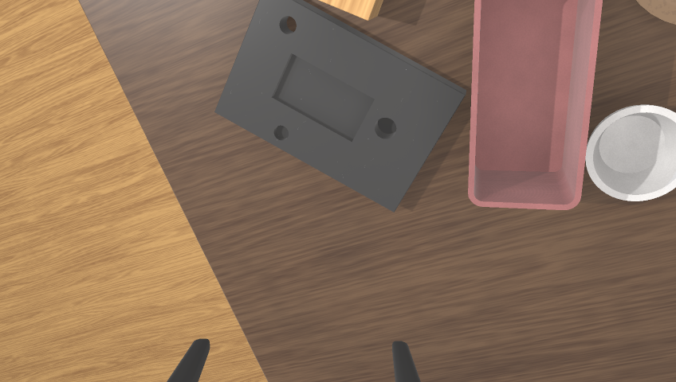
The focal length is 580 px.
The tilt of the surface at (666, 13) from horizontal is 0°.
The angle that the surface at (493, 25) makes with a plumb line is 90°.
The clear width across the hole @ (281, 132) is 11 mm.
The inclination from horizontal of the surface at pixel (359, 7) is 0°.
